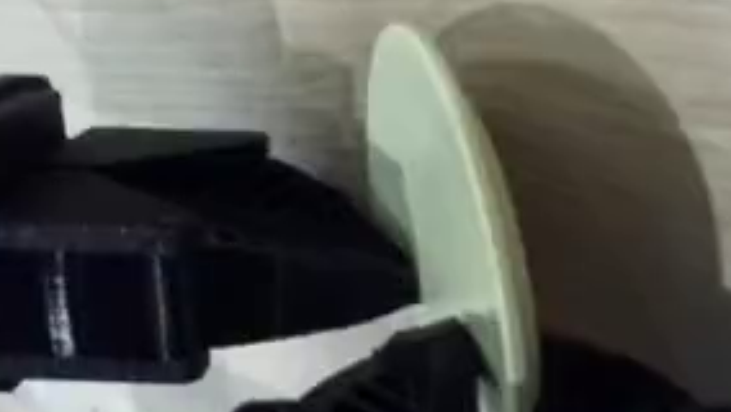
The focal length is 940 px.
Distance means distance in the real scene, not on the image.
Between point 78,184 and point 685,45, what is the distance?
14.5 cm

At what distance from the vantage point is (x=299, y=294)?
0.227 meters

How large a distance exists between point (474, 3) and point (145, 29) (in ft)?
0.521

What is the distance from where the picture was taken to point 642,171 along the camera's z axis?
0.196 metres

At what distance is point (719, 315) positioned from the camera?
0.189 m

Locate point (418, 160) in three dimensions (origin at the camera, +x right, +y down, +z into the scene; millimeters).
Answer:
(13, -10, 223)

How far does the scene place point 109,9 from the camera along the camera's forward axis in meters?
0.362

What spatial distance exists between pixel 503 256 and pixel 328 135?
0.397 feet

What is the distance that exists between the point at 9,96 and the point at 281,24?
7.5cm

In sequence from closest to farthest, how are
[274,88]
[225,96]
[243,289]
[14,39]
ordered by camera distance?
[243,289] → [274,88] → [225,96] → [14,39]

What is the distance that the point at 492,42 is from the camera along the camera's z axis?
0.727ft

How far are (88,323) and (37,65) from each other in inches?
9.26

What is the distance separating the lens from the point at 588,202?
21.0 cm

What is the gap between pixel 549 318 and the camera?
227 mm

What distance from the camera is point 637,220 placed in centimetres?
20.0

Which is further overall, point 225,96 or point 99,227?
point 225,96

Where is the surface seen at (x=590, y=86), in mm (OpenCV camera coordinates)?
(49, -26, 203)

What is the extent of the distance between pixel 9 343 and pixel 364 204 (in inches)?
3.94

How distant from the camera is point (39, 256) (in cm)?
21.2

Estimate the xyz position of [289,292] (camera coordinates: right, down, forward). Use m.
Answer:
(-0.017, 0.021, 0.226)

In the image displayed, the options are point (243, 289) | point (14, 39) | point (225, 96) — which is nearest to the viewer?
point (243, 289)

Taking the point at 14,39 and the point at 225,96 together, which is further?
the point at 14,39

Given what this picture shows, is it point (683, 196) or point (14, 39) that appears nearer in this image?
point (683, 196)
